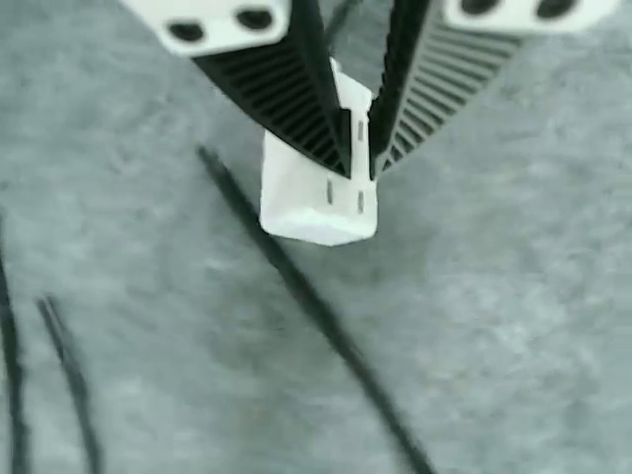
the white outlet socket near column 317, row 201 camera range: 12.3 centimeters
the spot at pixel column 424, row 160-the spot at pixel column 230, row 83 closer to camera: the spot at pixel column 230, row 83
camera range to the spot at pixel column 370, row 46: 16.2 centimeters
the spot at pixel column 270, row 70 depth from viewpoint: 8.8 centimeters
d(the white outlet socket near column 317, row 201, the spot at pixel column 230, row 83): 4.2 centimeters
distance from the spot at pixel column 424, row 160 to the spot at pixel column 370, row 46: 4.6 centimeters
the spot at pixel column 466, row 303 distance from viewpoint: 14.1 centimeters
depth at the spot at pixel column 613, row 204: 14.7 centimeters
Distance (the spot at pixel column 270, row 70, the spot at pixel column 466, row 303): 9.3 centimeters
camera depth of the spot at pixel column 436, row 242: 14.7 centimeters
